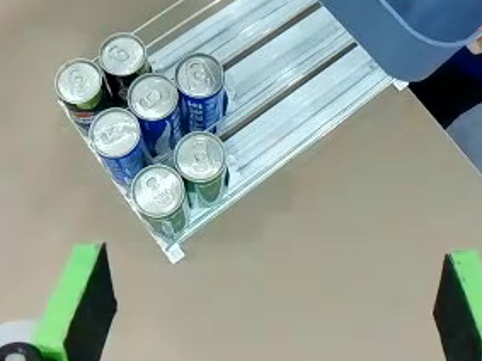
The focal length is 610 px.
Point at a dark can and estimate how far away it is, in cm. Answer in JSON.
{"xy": [154, 94], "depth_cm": 61.1}
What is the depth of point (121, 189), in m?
0.714
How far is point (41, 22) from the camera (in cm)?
79.3
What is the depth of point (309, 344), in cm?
66.2
